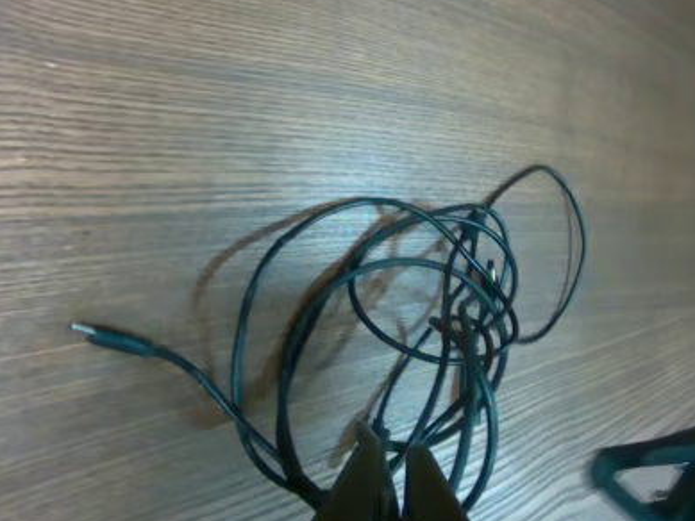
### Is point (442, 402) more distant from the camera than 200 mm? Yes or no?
Yes

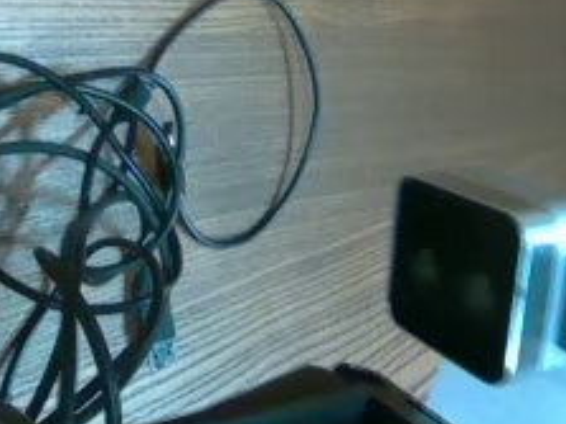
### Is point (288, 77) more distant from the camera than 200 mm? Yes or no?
Yes

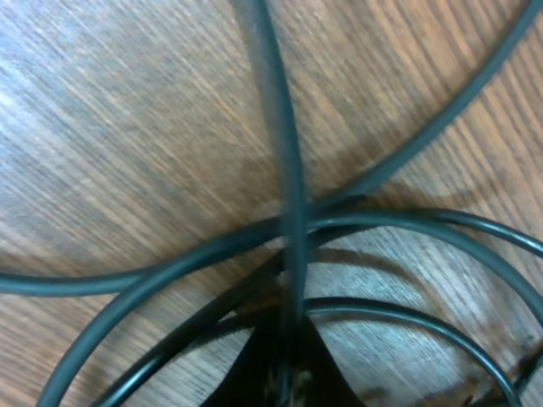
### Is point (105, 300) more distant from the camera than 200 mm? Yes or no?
No

